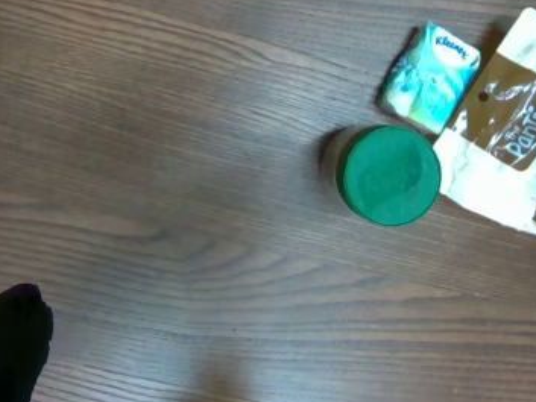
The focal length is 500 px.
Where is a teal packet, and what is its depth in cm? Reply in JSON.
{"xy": [436, 67], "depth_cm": 37.4}
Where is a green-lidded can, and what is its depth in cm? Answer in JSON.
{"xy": [383, 170], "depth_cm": 31.5}
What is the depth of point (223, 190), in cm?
38.9
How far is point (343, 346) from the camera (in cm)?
40.2
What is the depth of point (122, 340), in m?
0.38
